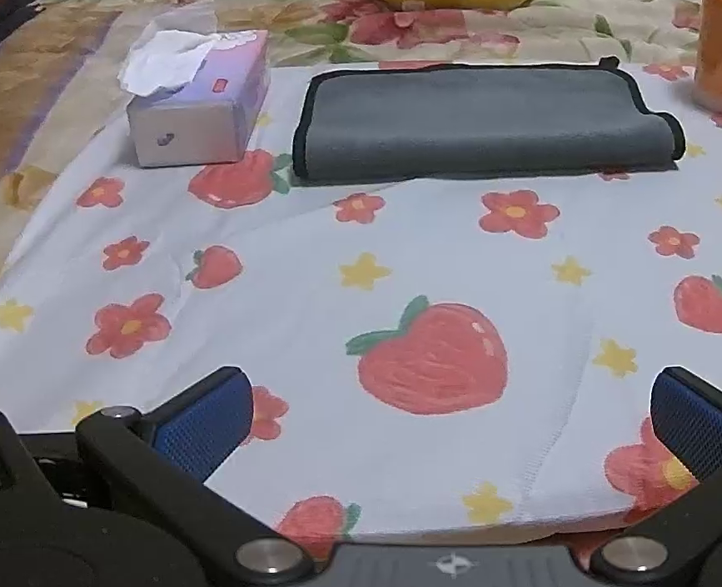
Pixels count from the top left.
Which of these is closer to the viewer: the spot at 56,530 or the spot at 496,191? the spot at 56,530
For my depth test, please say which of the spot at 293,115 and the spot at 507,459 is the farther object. the spot at 293,115
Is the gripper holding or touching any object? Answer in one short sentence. No, the gripper's jaws are open and empty.
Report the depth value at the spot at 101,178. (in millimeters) 455 millimeters
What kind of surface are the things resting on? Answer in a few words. A white cloth with strawberries and flowers
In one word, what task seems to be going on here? Folding
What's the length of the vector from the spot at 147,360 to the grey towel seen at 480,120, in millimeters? 303 millimeters
